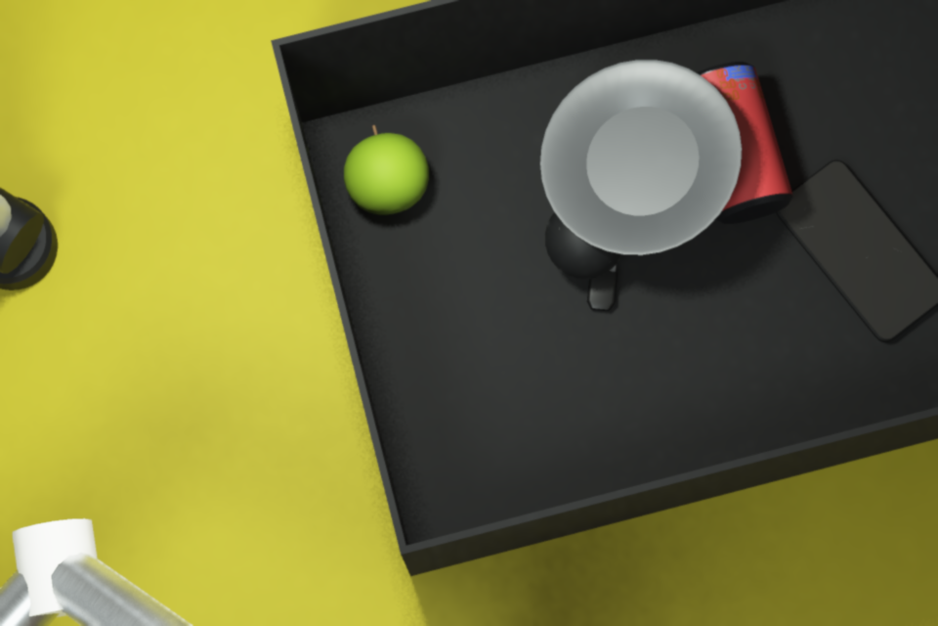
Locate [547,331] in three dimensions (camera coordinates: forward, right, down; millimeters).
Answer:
(1874, 66, 15)

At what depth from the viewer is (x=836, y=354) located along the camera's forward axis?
6.132 ft

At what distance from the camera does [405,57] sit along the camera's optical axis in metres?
1.805

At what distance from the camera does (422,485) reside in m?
1.851

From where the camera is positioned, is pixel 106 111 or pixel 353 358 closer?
pixel 353 358

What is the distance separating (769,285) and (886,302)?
3.85 inches

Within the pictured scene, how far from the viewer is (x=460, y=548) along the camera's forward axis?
1701mm

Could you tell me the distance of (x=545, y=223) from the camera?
1.892 meters

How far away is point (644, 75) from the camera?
6.015 ft

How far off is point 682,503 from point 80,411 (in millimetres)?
503

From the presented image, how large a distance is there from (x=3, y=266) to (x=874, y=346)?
71.6cm

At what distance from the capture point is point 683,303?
1878 millimetres

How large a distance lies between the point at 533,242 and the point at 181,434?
0.335m

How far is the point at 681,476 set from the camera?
5.358ft

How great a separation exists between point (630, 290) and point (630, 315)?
0.022 metres

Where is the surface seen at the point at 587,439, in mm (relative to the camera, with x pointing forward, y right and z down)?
(1857, 98, 105)

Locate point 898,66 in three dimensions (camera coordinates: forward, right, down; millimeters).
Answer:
(1915, 366, -210)

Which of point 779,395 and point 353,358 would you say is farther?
point 779,395

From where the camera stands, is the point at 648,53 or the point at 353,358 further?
the point at 648,53

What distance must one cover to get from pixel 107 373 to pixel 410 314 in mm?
257

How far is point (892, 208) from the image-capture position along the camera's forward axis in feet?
6.207
